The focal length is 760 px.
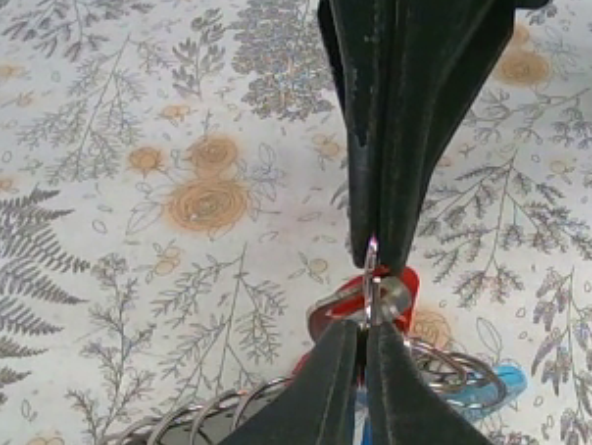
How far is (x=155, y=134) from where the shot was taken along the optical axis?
46.4 cm

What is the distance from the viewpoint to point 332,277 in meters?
0.373

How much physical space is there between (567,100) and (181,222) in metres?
0.241

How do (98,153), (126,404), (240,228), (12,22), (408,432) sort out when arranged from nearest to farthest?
(408,432), (126,404), (240,228), (98,153), (12,22)

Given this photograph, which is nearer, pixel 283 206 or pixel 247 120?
pixel 283 206

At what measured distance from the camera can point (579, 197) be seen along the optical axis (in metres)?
0.395

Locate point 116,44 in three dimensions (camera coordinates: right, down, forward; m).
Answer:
(-0.121, -0.122, 0.540)

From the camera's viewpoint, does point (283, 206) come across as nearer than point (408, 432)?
No

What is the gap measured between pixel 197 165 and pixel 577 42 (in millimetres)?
265

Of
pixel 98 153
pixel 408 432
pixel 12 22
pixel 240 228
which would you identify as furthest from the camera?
pixel 12 22

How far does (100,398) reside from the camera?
338mm

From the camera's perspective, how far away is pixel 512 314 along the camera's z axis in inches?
13.61

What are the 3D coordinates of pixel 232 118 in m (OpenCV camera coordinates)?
(-0.037, -0.062, 0.469)

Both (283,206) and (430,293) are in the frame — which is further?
(283,206)

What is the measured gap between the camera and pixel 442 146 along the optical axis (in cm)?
17.4

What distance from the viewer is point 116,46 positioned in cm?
53.8

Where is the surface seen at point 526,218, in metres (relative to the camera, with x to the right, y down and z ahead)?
(0.120, -0.002, 0.388)

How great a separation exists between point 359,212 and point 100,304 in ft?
0.808

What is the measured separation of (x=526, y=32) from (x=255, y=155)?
212 mm

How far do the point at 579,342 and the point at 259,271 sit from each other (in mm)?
156

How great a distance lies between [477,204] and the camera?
15.64 inches

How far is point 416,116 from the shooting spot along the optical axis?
0.486 feet

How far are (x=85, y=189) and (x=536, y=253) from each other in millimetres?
246
